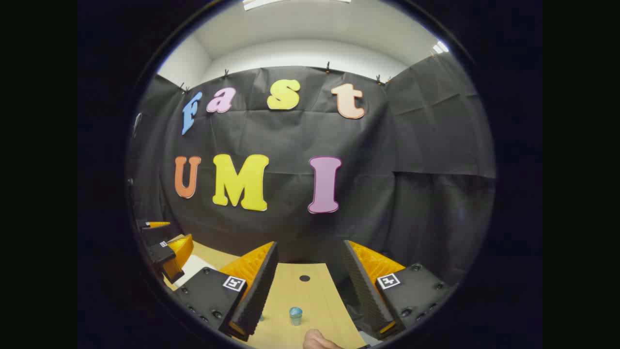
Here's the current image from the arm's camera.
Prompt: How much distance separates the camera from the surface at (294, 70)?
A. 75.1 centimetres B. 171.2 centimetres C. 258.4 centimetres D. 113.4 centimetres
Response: A

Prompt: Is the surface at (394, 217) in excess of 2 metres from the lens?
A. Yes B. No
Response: B

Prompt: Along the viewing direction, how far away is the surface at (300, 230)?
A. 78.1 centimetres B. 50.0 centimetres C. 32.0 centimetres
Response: A

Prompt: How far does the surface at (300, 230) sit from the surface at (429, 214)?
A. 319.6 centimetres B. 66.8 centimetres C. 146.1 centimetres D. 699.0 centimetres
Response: B

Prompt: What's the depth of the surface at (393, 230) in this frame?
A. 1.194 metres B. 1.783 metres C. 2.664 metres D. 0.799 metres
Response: D

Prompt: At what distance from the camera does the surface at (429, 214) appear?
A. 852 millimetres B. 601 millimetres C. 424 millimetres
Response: B

